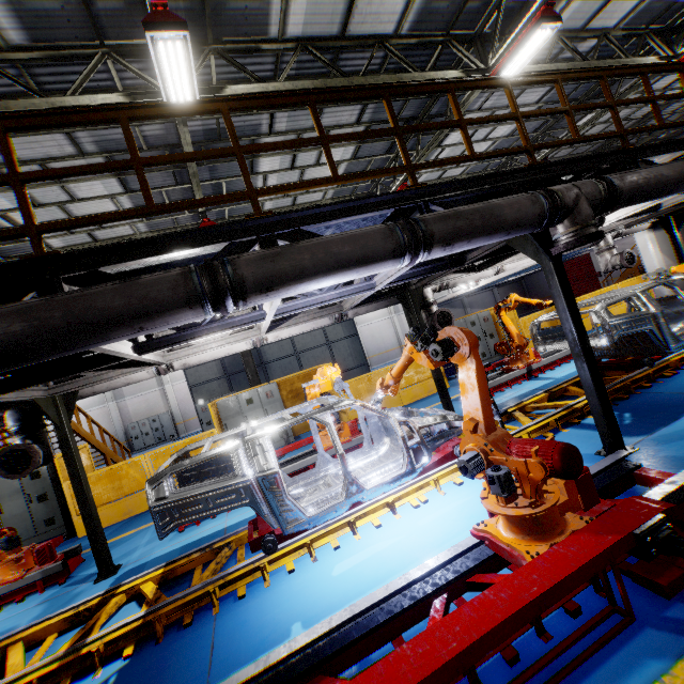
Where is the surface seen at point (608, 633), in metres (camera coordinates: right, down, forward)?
(1.92, 2.09, 2.46)

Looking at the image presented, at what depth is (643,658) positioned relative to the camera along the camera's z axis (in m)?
2.27

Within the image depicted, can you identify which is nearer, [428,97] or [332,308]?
[332,308]

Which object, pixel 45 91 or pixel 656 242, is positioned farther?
pixel 656 242

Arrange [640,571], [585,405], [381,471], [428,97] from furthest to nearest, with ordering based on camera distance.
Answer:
1. [428,97]
2. [585,405]
3. [381,471]
4. [640,571]

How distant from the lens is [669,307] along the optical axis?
8547 millimetres

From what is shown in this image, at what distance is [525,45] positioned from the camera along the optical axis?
7500 millimetres

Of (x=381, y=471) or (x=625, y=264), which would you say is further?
(x=625, y=264)

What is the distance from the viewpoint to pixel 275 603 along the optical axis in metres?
3.99

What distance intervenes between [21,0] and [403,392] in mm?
12093

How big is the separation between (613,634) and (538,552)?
2.03 feet

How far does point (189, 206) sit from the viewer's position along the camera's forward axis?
347cm

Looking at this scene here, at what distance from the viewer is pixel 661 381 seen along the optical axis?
6.79m

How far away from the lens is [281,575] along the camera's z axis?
4484mm

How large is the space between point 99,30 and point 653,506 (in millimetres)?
10070

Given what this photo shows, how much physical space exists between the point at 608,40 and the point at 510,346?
31.7 feet

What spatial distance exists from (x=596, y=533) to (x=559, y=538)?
35 cm

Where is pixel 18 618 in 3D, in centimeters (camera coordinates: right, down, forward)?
(-537, 458, 568)

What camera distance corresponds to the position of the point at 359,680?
210cm

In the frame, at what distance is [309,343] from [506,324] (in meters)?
12.2

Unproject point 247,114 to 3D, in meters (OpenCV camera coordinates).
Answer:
(-2.45, -5.89, 8.88)

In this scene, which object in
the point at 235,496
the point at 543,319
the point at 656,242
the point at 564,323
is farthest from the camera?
the point at 656,242

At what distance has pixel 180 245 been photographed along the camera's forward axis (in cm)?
344
